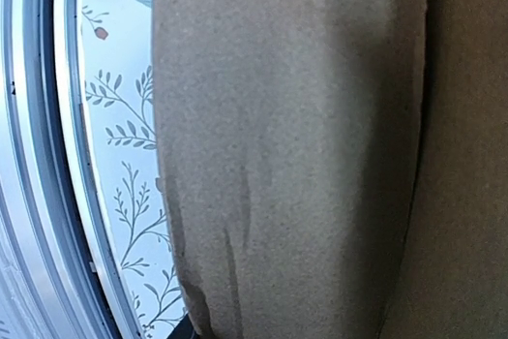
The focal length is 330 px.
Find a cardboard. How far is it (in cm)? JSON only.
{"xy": [289, 13], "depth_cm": 4.8}
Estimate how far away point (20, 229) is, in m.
0.165
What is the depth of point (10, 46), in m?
0.142
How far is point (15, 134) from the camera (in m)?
0.154
